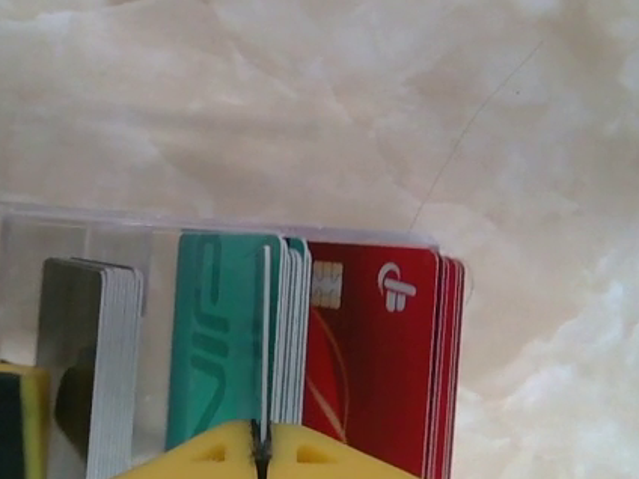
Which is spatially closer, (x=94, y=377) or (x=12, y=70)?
(x=94, y=377)

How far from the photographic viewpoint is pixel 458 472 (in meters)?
0.21

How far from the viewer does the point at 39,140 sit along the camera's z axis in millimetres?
175

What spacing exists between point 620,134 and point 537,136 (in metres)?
0.04

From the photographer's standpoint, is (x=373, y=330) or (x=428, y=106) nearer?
(x=373, y=330)

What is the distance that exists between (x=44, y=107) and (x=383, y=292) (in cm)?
11.9

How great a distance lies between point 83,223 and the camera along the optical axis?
178 mm

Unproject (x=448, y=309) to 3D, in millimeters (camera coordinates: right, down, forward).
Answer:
(28, 15, 134)

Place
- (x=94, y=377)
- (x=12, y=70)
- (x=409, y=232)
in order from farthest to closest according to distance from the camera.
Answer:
(x=409, y=232) > (x=12, y=70) > (x=94, y=377)

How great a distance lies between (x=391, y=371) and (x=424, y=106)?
0.11 m

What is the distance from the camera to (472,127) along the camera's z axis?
214 millimetres

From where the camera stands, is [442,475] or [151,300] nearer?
[442,475]

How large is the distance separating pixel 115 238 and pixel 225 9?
0.271ft

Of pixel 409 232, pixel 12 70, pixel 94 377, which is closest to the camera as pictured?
pixel 94 377

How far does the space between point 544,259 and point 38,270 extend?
173mm

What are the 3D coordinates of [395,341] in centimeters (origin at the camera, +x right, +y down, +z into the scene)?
(1.7, 2.3, 13.6)

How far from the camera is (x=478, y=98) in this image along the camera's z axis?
0.705 feet

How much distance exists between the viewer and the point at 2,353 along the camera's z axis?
0.563 ft

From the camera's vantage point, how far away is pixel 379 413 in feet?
0.45

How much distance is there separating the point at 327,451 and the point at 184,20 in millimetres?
152

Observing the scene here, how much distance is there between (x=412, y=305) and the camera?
135 millimetres

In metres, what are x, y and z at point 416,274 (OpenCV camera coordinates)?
(0.021, 0.008, 0.135)

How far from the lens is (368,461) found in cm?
7.8
